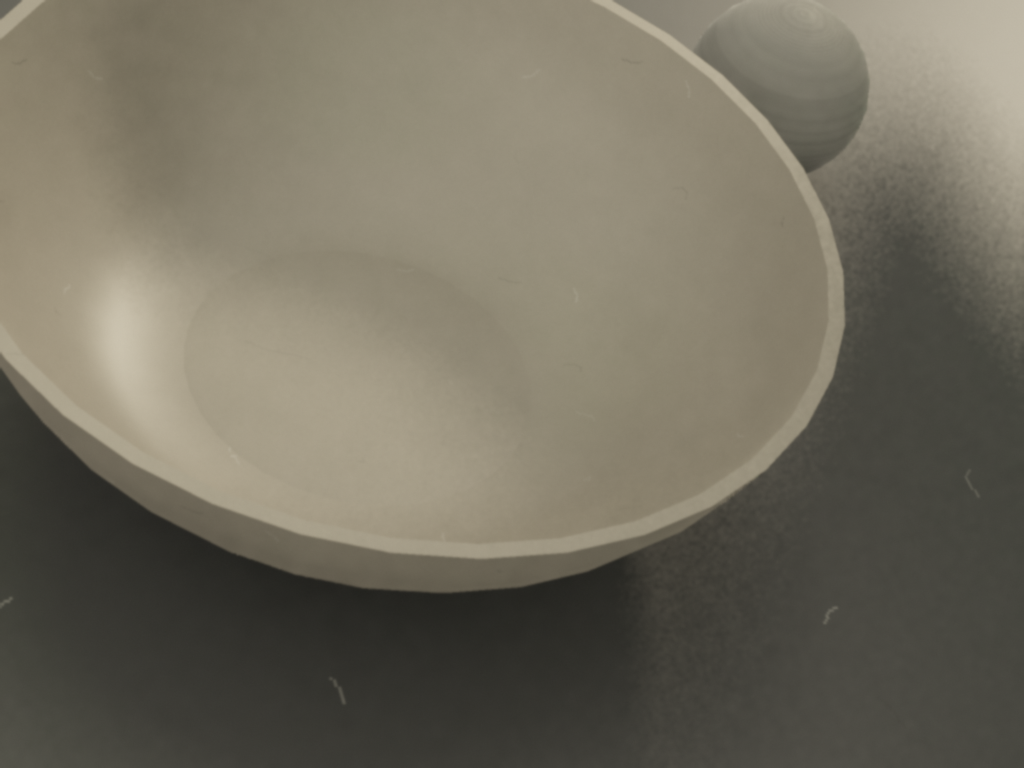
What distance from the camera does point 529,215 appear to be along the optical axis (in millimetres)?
505

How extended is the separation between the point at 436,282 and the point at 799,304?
0.077 meters

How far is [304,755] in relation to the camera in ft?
1.359

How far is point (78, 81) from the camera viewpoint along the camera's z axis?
473 mm

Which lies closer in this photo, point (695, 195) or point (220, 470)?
point (220, 470)

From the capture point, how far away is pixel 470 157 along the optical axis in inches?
20.00

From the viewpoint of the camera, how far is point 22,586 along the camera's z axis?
426 mm

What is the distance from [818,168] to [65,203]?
168 mm

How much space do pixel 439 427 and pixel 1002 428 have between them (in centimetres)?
12.1

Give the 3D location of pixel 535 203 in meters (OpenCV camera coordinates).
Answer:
(0.005, -0.037, 0.505)

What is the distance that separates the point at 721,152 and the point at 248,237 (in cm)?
9.5

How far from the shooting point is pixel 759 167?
0.481m

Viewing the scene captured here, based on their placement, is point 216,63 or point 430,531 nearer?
point 430,531

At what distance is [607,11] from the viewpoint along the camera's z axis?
1.634ft

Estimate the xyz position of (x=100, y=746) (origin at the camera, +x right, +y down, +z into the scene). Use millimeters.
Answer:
(-67, 59, 407)

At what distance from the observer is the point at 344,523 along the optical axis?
446 millimetres

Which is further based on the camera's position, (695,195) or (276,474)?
(695,195)

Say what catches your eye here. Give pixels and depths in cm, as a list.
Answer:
- ball [793, 72]: 52.0 cm
